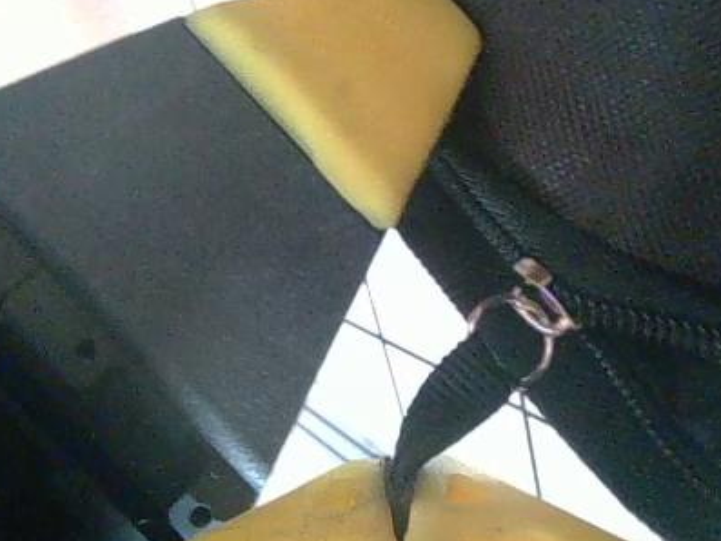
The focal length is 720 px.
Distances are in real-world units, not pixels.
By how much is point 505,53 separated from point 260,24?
0.040 metres

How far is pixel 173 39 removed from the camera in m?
0.085

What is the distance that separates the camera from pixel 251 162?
0.086 metres

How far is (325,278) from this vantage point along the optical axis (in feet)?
0.289

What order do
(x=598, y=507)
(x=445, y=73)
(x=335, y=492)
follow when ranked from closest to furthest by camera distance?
1. (x=335, y=492)
2. (x=445, y=73)
3. (x=598, y=507)

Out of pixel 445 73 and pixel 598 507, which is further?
pixel 598 507

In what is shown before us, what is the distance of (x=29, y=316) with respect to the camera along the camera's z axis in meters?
0.090

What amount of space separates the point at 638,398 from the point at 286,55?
0.229ft

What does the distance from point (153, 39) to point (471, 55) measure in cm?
4.6

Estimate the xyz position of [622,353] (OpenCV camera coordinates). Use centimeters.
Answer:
(3.8, 1.2, 10.4)

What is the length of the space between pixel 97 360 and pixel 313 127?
0.040m

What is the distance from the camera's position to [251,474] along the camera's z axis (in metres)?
0.090

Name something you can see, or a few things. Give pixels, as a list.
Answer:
- metal ring (525, 314)

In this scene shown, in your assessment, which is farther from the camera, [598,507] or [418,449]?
[598,507]

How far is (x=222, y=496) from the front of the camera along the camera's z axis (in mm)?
95

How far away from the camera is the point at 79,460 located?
0.094 metres

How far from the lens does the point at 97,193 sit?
8.5 cm

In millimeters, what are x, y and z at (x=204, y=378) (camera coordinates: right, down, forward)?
(-19, 13, 87)
